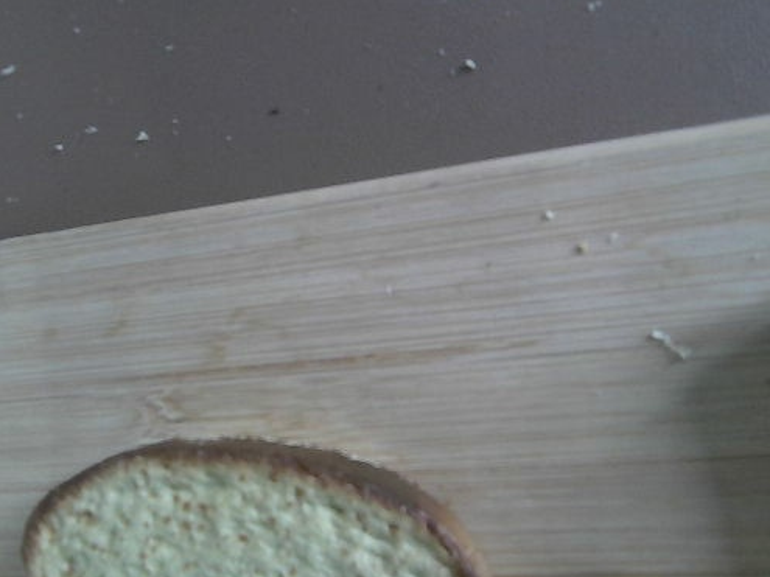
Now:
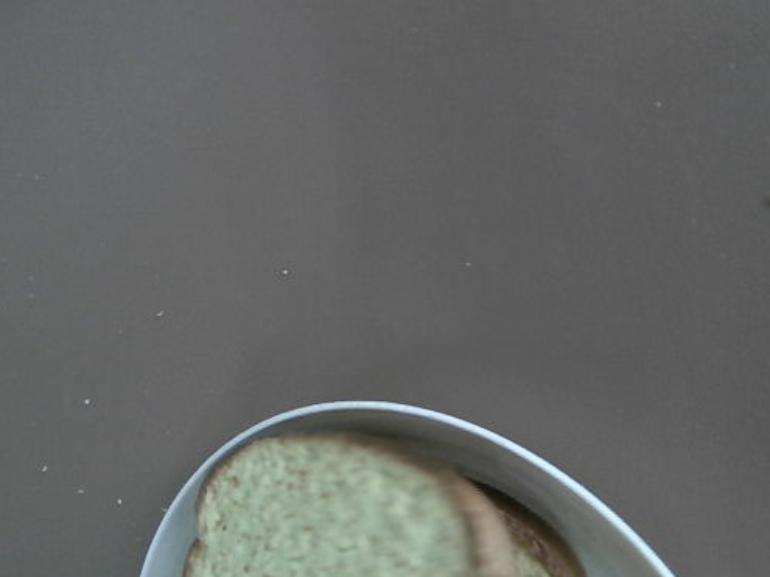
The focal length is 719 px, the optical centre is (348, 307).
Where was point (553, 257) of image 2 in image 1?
out of view
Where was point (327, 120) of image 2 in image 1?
out of view
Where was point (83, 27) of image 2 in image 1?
out of view
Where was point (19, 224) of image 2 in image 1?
out of view
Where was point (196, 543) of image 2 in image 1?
moved
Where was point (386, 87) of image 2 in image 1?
out of view
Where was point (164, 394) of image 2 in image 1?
out of view
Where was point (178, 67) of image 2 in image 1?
out of view
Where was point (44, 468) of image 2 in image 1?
out of view
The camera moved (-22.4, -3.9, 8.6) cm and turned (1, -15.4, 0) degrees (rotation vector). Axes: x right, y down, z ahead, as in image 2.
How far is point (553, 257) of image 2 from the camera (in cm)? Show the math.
In image 1: out of view, so can't triangulate
Depth by eye ~ 20.8 cm
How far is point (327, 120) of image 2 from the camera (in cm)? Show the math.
In image 1: out of view, so can't triangulate
Depth by eye ~ 24.8 cm
